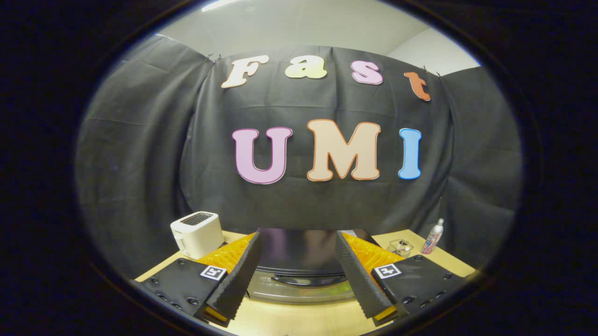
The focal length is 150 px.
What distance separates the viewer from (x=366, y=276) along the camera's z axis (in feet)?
0.203

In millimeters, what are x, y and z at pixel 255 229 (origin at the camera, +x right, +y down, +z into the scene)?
(-244, 333, 735)

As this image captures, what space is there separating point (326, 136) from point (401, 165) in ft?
1.402

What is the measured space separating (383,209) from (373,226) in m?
0.121

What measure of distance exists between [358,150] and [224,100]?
0.776 meters

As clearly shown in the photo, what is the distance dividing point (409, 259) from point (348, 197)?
0.659 meters

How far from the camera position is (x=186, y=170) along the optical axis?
2.367 ft

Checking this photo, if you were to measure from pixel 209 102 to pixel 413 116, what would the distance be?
1.192 meters

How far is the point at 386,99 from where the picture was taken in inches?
25.29

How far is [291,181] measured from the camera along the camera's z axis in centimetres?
70.4

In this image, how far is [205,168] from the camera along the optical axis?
715mm

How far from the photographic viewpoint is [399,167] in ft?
2.222

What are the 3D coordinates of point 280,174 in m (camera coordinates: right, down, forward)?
(-0.100, -0.001, 0.704)

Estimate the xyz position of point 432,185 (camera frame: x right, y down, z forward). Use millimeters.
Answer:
(797, 78, 676)

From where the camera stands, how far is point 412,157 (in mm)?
668

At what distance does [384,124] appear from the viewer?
658 mm

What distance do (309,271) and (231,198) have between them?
2.025ft

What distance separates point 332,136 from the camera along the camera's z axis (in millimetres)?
676
